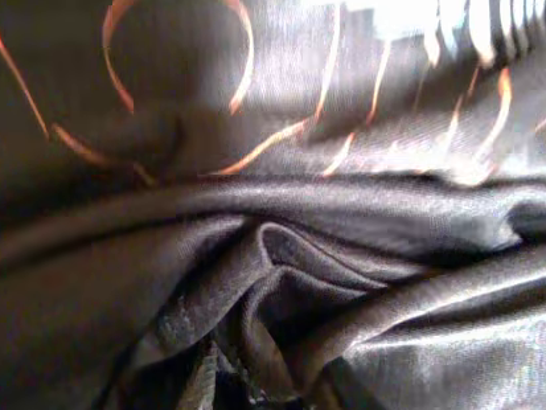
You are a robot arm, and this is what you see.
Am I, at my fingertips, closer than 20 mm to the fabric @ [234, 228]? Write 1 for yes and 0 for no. 0
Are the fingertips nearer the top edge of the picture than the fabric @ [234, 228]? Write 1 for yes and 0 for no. 0
